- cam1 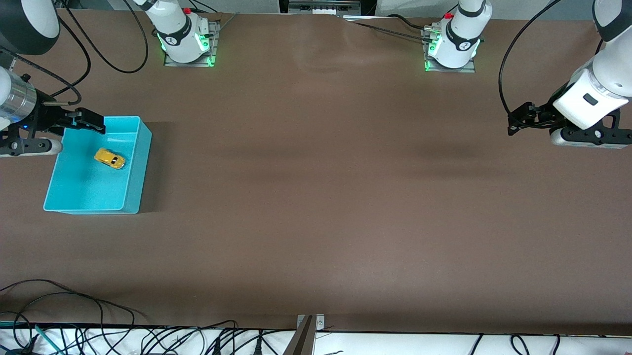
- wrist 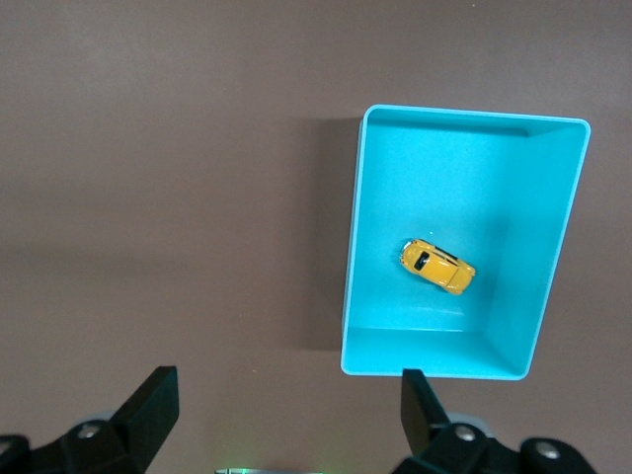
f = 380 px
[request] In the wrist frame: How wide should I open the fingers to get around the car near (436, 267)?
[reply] Approximately 43 mm.
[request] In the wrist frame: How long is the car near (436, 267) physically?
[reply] Approximately 101 mm.
